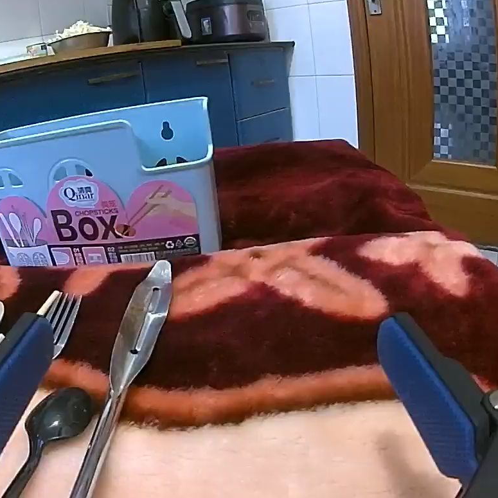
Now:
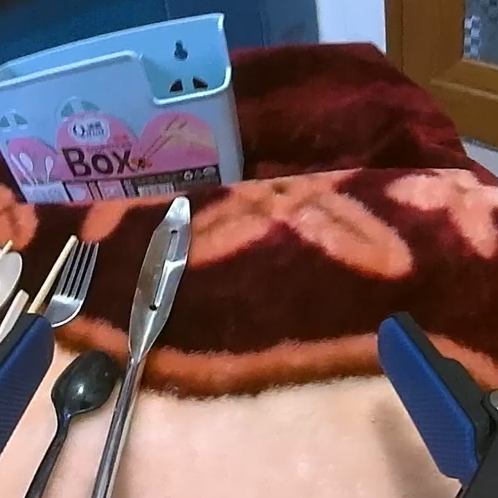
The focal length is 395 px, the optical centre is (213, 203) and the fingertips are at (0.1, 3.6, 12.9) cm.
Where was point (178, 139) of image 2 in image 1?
[162, 207]
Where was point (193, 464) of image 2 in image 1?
[175, 490]
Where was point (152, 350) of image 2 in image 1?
[132, 386]
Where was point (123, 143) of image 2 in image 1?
[110, 208]
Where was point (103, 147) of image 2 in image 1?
[91, 211]
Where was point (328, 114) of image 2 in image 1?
[302, 196]
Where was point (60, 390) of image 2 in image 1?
[34, 420]
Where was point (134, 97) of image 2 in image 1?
[123, 165]
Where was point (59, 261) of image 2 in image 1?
[42, 310]
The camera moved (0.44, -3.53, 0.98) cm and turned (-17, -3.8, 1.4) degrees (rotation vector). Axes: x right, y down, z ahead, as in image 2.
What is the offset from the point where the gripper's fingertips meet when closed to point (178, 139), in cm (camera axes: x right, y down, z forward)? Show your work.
Match in image 1: (162, 207)
Lens distortion: small
Corrected for the turn = (162, 207) rotated by (17, 3.8, -1.4) degrees = (186, 88)
Parallax in y = 88 - 139 = -51 px
Pixels from centre = 88 - 203 = -115 px
Depth = (focal length × move down - pixels from centre × move ahead) / parallax = (395 × (-3.53) - (-115) × 0.98) / (-51) = (-1394.35 - (-112.7)) / (-51) = -1281.65 / (-51) = 25.1 cm
Right of the camera ≈ -2.3 cm
Down from the camera ≈ -4.2 cm
From the fingertips = (right, down, depth) - fingertips = (-2.3, -4.2, 25.1) - (0.1, 3.6, 12.9) = (-2.4, -7.8, 12.2) cm
Would closing now pinch that exact spot? no
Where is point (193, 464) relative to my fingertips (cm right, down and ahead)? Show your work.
Match in image 1: (175, 490)
Lens distortion: significant, but it mostly cancels in the depth
Corrected for the turn = (175, 490) rotated by (17, 3.8, -1.4) degrees = (210, 339)
Parallax in y = 339 - 464 = -125 px
Pixels from centre = 339 - 203 = 136 px
Depth = (focal length × move down - pixels from centre × move ahead) / parallax = (395 × (-3.53) - 136 × 0.98) / (-125) = (-1394.35 - 133.28) / (-125) = -1527.63 / (-125) = 12.2 cm
Right of the camera ≈ -0.7 cm
Down from the camera ≈ 9.5 cm
From the fingertips = (right, down, depth) - fingertips = (-0.7, 9.5, 12.2) - (0.1, 3.6, 12.9) = (-0.8, 5.9, -0.7) cm
Would closing now pinch that exact spot? no
